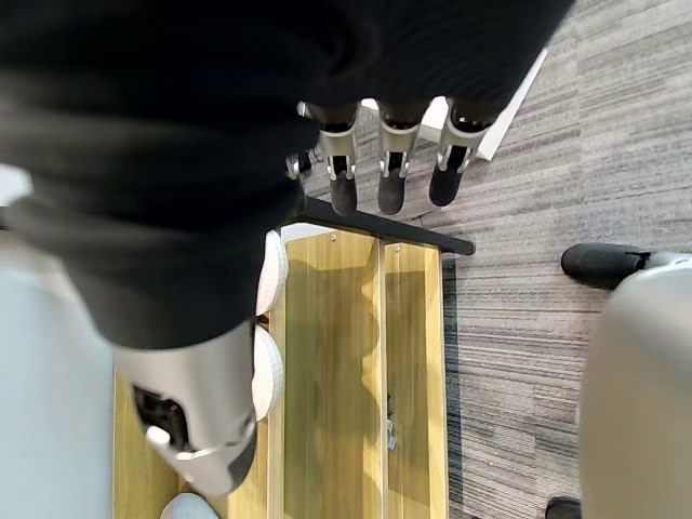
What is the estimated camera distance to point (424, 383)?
622 millimetres

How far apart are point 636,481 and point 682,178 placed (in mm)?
562

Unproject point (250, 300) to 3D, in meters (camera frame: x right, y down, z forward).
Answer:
(-0.015, 0.005, 0.065)

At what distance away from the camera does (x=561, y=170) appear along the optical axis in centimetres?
57.3

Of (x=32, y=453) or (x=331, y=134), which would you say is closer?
(x=331, y=134)

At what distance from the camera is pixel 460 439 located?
2.207 ft

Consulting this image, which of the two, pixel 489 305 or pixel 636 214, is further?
pixel 489 305

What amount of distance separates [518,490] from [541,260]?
0.405 metres

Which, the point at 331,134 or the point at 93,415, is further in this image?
the point at 93,415

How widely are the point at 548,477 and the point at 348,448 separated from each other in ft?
1.165

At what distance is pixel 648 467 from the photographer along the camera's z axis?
0.118 metres

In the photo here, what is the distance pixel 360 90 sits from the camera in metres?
0.068

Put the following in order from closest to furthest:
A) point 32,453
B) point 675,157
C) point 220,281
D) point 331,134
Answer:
point 220,281 < point 331,134 < point 32,453 < point 675,157

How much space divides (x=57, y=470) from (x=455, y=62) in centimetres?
54.7

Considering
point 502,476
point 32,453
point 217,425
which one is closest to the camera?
point 217,425

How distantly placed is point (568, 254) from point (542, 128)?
0.228 metres

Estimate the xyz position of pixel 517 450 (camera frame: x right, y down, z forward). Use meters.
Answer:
(0.333, 0.308, 0.600)

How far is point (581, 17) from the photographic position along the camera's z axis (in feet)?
1.832

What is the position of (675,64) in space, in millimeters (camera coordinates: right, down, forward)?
(503, -306, 475)

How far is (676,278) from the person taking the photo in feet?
0.435

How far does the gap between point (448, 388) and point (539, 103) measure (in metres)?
0.557

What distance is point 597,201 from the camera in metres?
0.538

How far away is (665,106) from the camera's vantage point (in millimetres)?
483
